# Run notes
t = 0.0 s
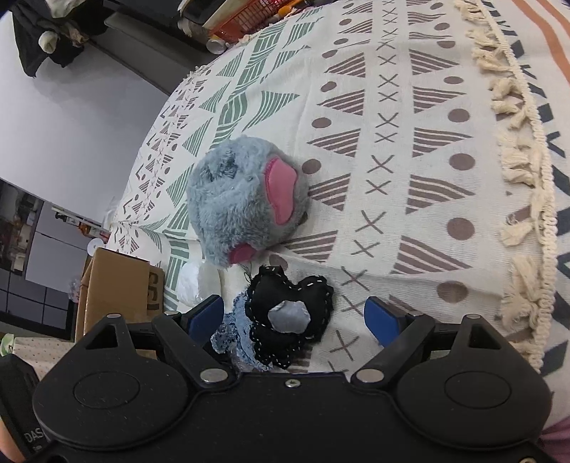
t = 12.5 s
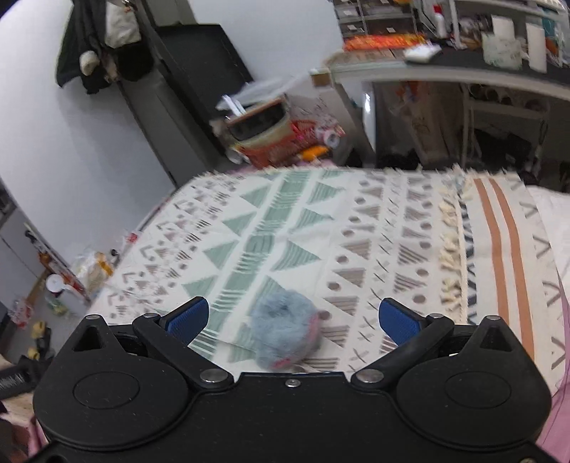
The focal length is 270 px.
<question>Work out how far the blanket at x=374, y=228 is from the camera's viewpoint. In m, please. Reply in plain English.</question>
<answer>The distance between the lens and the blanket at x=374, y=228 is 0.417 m.</answer>
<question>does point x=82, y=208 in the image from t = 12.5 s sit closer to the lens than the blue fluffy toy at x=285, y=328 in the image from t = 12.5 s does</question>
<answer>no</answer>
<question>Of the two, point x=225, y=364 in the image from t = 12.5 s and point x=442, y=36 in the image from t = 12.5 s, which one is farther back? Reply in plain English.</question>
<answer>Given point x=225, y=364 in the image from t = 12.5 s and point x=442, y=36 in the image from t = 12.5 s, the farther one from the lens is point x=442, y=36 in the image from t = 12.5 s.</answer>
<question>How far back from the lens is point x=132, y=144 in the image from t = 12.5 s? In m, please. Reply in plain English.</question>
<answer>From the look of it, point x=132, y=144 in the image from t = 12.5 s is 1.394 m from the camera.</answer>
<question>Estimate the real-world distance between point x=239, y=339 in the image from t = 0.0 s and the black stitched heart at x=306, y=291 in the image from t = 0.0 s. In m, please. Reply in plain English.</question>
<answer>Taking depth into account, point x=239, y=339 in the image from t = 0.0 s and the black stitched heart at x=306, y=291 in the image from t = 0.0 s are 0.071 m apart.</answer>
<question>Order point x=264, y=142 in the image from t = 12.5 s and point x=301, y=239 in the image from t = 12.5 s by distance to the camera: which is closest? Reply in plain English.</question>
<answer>The nearer to the camera, of point x=264, y=142 in the image from t = 12.5 s and point x=301, y=239 in the image from t = 12.5 s, is point x=301, y=239 in the image from t = 12.5 s.</answer>
